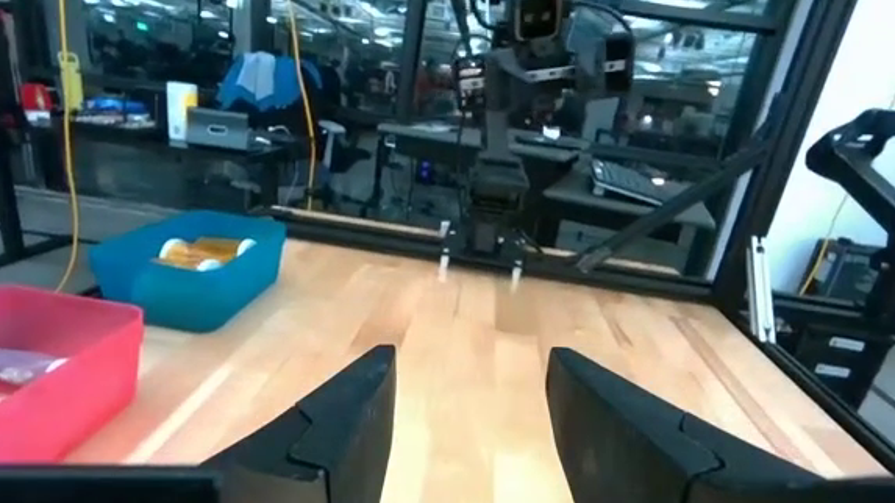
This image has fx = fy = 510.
* **the red bin seen at (83, 330) lateral side relative to the gripper:** left
* **gripper lateral delta to the blue bin seen at (191, 300) (millimetres; positive means right):** -235
* **the blue bin seen at (191, 300) depth estimate (millimetres):** 473
* **TCP approach offset of the red bin seen at (83, 330) (millimetres):** 250
